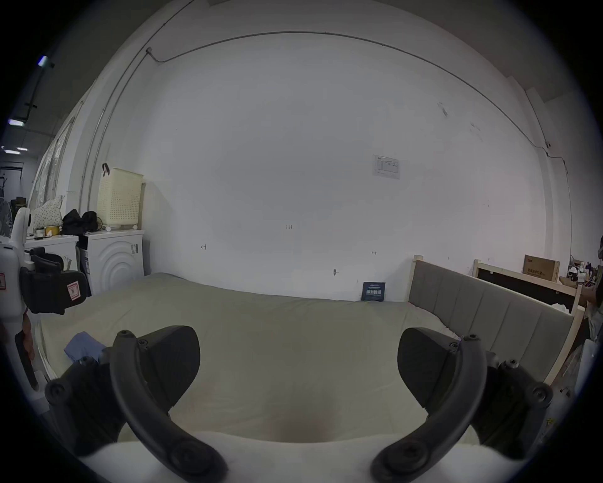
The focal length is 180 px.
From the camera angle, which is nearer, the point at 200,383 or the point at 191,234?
the point at 200,383

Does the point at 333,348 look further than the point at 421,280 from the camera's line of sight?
No

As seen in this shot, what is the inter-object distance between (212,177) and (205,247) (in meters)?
0.53

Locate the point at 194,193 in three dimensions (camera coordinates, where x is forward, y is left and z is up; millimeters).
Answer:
(1183, 819, 367)

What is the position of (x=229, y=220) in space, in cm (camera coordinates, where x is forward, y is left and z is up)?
(119.5, 51.4, 15.0)

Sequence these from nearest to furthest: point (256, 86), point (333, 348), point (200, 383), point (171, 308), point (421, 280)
1. point (200, 383)
2. point (333, 348)
3. point (171, 308)
4. point (421, 280)
5. point (256, 86)

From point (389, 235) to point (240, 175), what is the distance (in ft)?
3.76

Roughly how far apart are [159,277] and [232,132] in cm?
125.0

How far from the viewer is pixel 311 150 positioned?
115.0 centimetres

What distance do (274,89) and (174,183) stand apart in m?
1.13

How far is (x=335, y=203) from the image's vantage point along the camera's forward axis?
3.868ft

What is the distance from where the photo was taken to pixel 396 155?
1.14 meters

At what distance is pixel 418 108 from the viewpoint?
1091mm

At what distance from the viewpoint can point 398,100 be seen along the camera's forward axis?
1.09 meters

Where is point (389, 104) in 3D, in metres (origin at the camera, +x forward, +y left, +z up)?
(1.098, -0.744, 1.162)

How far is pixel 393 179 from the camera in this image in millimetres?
1158

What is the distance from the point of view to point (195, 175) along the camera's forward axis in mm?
1171

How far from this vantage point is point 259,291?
1225 millimetres

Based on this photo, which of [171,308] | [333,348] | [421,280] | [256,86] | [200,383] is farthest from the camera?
[256,86]

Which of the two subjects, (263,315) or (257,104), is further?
(257,104)

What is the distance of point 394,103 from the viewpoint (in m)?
1.09

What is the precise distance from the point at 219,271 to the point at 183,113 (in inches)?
58.33

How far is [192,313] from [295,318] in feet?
1.73
